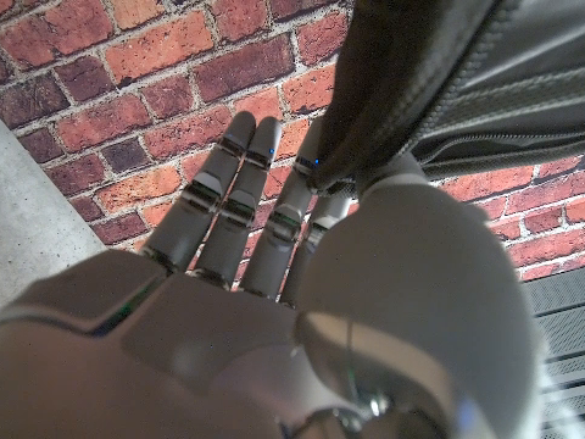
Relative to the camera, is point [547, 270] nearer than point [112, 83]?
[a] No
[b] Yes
a
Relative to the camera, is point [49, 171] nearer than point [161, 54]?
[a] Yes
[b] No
b
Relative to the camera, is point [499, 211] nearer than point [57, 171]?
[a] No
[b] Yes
a
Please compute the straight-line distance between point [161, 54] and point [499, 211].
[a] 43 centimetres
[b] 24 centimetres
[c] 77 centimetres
c
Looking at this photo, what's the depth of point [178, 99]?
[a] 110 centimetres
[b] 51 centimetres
b
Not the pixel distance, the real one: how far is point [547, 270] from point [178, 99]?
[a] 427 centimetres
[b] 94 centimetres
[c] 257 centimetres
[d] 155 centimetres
b
